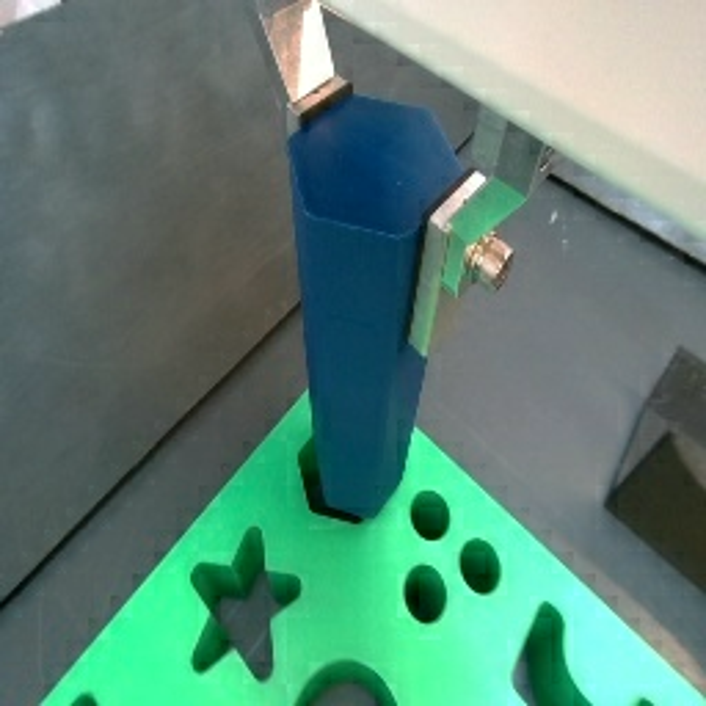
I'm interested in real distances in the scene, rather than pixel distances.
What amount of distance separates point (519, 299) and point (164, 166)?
29.7cm

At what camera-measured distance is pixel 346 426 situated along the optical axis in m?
0.165

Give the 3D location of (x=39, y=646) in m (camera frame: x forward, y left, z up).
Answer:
(0.246, 0.175, -0.125)

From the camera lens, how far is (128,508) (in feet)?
0.936

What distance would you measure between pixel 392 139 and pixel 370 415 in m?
0.070

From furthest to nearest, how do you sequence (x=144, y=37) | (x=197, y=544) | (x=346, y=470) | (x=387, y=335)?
1. (x=144, y=37)
2. (x=197, y=544)
3. (x=346, y=470)
4. (x=387, y=335)

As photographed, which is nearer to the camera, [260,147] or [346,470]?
[346,470]

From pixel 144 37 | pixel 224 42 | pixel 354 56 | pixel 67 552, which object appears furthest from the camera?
pixel 354 56

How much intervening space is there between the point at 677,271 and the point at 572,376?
0.158 metres

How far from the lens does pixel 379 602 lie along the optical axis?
0.214 metres

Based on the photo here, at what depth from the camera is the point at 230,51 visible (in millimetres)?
325

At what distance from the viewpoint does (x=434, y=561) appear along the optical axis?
0.733 feet

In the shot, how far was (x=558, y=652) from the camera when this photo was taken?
21.1cm

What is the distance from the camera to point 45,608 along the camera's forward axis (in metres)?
0.255

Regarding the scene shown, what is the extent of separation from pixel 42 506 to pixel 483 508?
262 mm

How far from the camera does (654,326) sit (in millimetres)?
366

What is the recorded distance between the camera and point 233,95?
32.8 cm

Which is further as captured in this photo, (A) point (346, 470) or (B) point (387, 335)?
(A) point (346, 470)

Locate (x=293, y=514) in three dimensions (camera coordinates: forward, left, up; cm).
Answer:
(23.4, 2.8, -6.4)

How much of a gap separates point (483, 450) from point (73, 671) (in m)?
0.258

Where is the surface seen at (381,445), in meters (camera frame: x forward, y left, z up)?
(0.168, -0.014, -0.026)

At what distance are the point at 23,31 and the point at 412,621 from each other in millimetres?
331

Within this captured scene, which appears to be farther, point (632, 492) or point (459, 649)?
point (632, 492)
